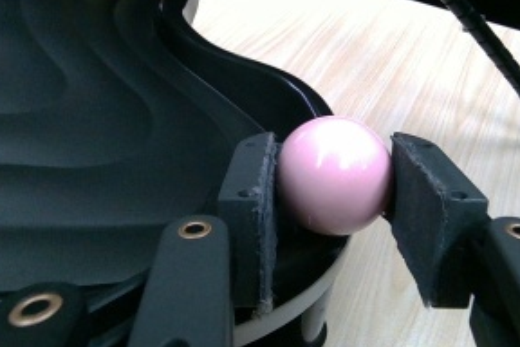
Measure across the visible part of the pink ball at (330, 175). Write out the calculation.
Real size ≈ 2.7 cm
Endpoints: (278, 175), (390, 175)
Apparent size = 390 − 278 = 112 px
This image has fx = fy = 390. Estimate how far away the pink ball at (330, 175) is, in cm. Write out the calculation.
Depth = focal length × real size / apparent size = 390 × 2.7 / 112 = 9.4 cm
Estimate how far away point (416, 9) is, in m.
0.458
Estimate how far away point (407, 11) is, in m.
0.454
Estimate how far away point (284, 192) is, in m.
0.097
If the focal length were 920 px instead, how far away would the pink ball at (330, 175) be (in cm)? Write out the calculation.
Depth = focal length × real size / apparent size = 920 × 2.7 / 112 = 22.2 cm
